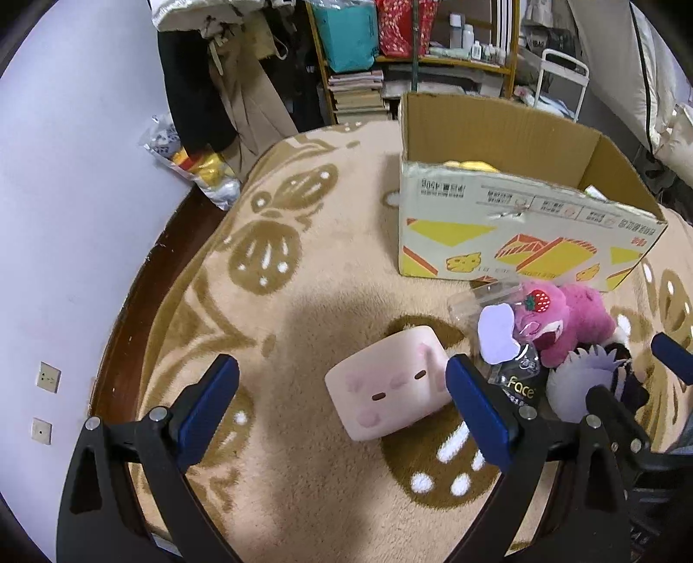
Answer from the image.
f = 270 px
Need depth of the box at (511,225) from the camera. [inches] Answer in a sentence. Answer: I'd say 5.7 inches.
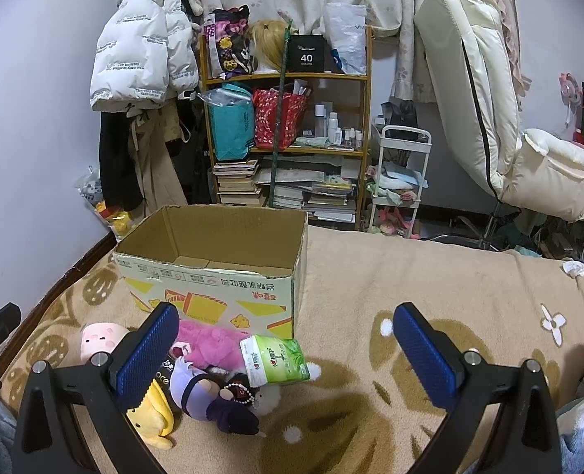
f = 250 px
Need depth of the point at (99,328) from the camera. [inches] Answer in a sentence. Answer: I'd say 9.5 inches.
